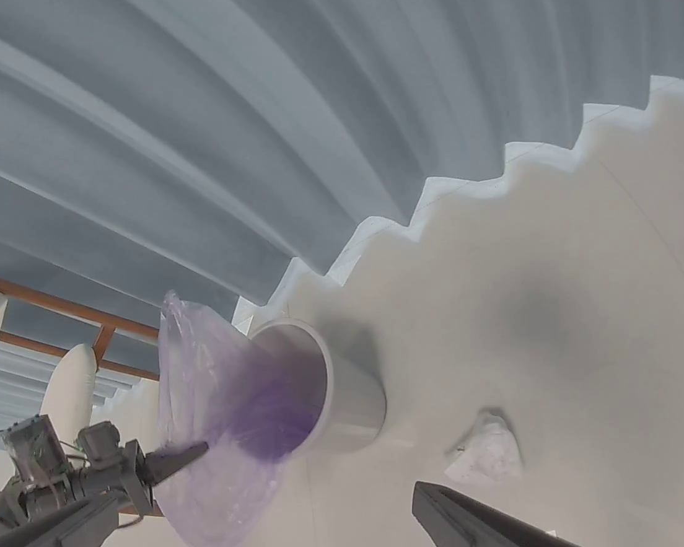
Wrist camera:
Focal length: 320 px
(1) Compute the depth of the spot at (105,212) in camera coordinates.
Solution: approximately 50cm
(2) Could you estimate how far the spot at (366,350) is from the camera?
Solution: approximately 67cm
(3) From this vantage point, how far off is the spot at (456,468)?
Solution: approximately 44cm
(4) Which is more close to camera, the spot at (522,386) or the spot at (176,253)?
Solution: the spot at (522,386)
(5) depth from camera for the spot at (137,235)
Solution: approximately 55cm
